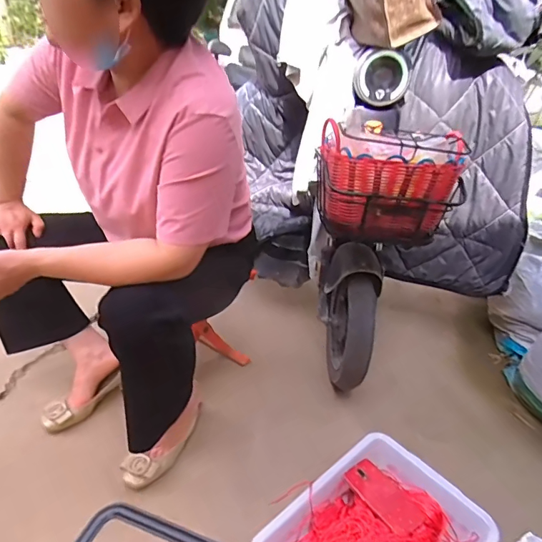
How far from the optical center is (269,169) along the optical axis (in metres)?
1.52

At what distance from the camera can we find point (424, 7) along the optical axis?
36.68 inches

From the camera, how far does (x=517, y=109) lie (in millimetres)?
1138

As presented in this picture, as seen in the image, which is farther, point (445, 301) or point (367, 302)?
point (445, 301)

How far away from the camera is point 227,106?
2.126 ft

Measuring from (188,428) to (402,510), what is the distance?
0.51m

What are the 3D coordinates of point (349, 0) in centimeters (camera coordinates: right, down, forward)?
(19.8, -68.5, 106.1)

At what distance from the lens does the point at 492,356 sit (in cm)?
141.7

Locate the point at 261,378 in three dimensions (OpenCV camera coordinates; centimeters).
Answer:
(-3.3, 36.6, 142.6)

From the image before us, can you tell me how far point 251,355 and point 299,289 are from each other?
0.916ft

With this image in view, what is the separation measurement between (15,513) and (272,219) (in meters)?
0.98

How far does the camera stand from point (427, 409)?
50.45 inches

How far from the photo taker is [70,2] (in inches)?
21.92

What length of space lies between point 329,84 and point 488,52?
402 millimetres

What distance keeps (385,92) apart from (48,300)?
0.99 m

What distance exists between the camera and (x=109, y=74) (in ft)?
2.29

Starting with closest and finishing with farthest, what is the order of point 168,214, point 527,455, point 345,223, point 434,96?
point 168,214 → point 345,223 → point 527,455 → point 434,96

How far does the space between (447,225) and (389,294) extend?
49.7 cm

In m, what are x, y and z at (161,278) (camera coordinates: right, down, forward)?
(-0.180, 0.012, 0.693)

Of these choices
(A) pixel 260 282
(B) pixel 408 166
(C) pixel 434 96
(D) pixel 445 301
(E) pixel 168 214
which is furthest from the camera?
(D) pixel 445 301

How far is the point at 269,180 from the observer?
152.7cm

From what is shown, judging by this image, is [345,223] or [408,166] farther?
[345,223]

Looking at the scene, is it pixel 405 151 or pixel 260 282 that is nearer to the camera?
pixel 405 151
